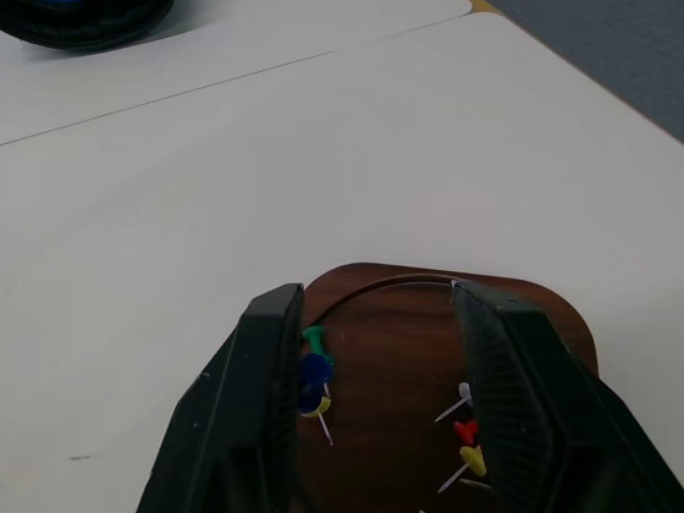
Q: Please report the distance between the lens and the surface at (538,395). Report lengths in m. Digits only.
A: 0.063
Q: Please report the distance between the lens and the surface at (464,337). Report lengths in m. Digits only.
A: 0.096
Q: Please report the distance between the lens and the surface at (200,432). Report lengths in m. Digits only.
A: 0.060
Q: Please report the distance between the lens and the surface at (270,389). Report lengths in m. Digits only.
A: 0.064
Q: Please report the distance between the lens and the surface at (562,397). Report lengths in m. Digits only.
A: 0.063
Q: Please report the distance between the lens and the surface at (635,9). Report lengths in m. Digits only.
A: 0.474
